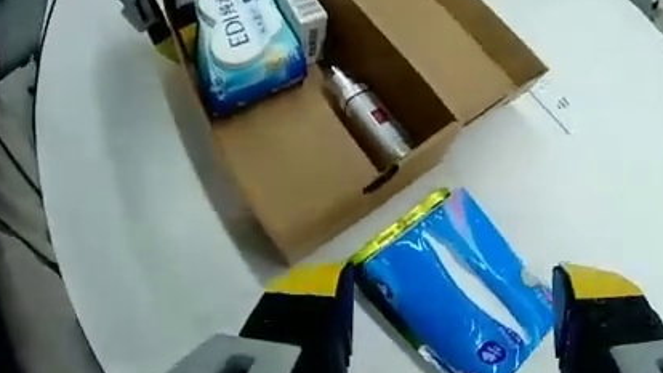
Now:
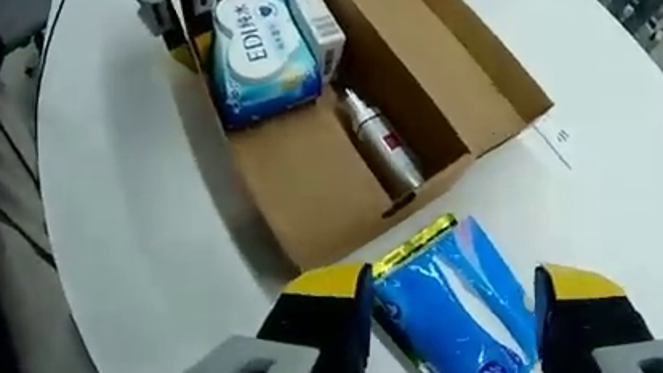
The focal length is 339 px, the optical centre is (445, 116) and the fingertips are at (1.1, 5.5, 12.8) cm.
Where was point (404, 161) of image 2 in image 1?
[392, 134]
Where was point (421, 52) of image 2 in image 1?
[407, 24]
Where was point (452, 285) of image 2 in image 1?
[443, 261]
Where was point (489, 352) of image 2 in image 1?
[486, 332]
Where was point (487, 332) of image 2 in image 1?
[483, 309]
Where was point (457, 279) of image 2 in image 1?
[448, 254]
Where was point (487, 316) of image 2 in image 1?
[482, 292]
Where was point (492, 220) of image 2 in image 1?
[484, 189]
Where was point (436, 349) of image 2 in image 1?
[431, 330]
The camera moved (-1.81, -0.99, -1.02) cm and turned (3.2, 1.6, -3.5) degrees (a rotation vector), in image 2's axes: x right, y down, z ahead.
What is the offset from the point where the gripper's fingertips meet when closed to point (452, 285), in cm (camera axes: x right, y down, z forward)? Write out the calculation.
Match in image 1: (443, 261)
Lens distortion: large, but it mostly cancels out here
With the camera's turn undone = (443, 261) rotated by (-3.2, -1.6, 3.5) degrees = (424, 283)
Parallax in x = 424 - 452 = -28 px
Pixels from centre = 424 - 445 = -21 px
Depth = (focal length * move right - pixels from centre * move ahead) / parallax = (339 * (-1.81) - (-21) * (-1.02)) / (-28) = (-613.59 - 21.42) / (-28) = -635.01 / (-28) = 22.7 cm
Right of the camera ≈ 0.5 cm
Down from the camera ≈ 12.5 cm
Offset = (right, down, depth) - fingertips = (0.5, 12.5, 22.7) - (1.1, 5.5, 12.8) = (-0.6, 7.0, 9.9) cm
Between the fingers? no
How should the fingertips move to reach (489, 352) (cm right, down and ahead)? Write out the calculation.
Match in image 1: (486, 332)
Lens distortion: too large to triangulate
Depth by eye ≈ 19.6 cm
Right of the camera ≈ 3.1 cm
Down from the camera ≈ 16.9 cm
Offset = (right, down, depth) - fingertips = (3.1, 16.9, 19.6) - (1.1, 5.5, 12.8) = (2.0, 11.4, 6.8) cm
Between the fingers? no
